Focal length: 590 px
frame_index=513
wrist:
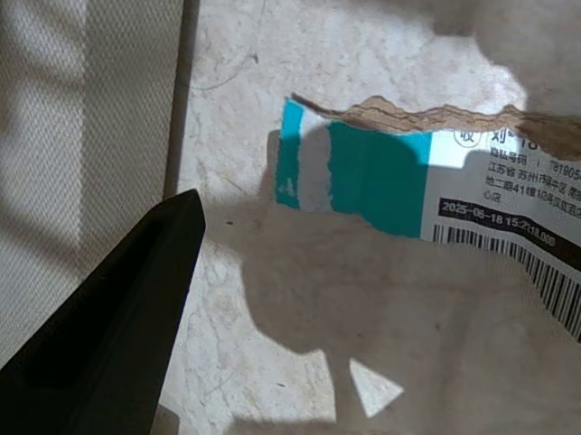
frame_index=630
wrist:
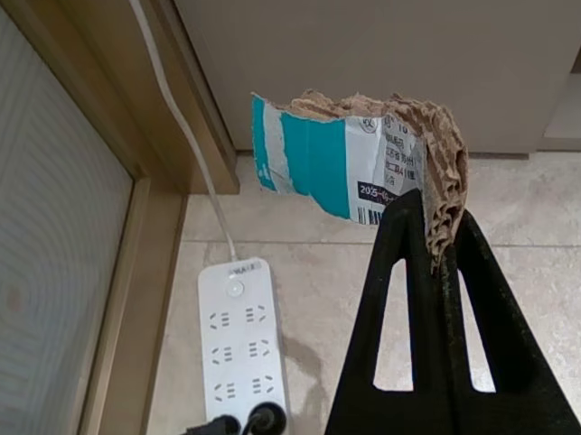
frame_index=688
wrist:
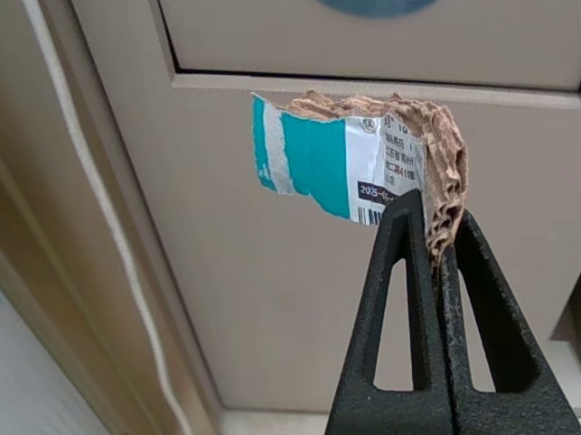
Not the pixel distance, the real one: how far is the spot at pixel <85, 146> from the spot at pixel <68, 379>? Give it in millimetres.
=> 292 mm
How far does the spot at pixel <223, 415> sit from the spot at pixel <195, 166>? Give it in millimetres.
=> 480 mm
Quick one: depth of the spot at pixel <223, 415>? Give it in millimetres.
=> 855 mm
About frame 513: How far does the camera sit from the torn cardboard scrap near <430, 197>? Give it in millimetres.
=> 141 mm
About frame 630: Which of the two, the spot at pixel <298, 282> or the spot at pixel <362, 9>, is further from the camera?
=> the spot at pixel <298, 282>
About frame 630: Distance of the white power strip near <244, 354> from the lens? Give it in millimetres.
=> 689 mm
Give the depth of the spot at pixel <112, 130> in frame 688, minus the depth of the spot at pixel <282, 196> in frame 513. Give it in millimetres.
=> 304 mm
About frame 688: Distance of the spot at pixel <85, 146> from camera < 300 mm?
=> no
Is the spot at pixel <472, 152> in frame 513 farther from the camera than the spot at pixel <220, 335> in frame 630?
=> no
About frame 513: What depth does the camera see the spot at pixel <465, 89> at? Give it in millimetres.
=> 133 mm
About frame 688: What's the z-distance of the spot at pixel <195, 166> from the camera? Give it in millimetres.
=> 505 mm
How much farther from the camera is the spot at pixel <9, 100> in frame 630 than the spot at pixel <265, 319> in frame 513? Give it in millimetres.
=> 306 mm
